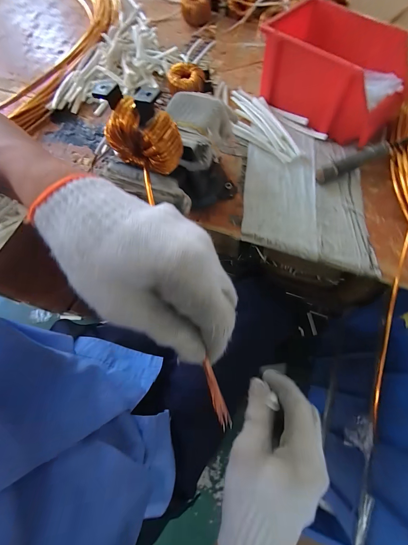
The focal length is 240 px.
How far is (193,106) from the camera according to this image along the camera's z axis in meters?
0.337

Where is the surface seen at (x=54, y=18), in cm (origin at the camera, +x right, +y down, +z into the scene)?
(-38.8, -67.2, 66.6)

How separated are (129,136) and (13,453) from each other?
29.7cm

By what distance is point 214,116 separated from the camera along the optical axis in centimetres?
32.2

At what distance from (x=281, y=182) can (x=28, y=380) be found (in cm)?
43.8

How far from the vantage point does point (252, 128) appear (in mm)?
447

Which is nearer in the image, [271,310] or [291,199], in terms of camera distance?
[291,199]

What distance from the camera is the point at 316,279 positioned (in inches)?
37.32

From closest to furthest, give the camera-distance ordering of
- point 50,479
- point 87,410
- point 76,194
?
point 76,194, point 50,479, point 87,410

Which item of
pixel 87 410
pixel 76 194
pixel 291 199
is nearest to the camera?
pixel 76 194

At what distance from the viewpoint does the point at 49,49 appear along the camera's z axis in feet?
2.008

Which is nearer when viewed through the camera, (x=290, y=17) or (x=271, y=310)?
(x=290, y=17)

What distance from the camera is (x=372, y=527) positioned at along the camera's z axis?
40.4 centimetres

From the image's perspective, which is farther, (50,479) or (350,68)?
(350,68)

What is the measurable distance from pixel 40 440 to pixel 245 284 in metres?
0.934

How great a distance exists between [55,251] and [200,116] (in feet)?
0.915

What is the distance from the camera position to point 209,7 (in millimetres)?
588

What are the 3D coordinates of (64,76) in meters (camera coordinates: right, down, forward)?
(-0.294, -0.422, 0.539)

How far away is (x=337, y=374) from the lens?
0.752m

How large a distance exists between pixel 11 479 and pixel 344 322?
0.943 meters

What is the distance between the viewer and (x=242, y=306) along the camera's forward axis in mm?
1150

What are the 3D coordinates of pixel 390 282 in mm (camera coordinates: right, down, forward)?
(284, 16, 329)

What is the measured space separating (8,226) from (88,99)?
56.5 cm
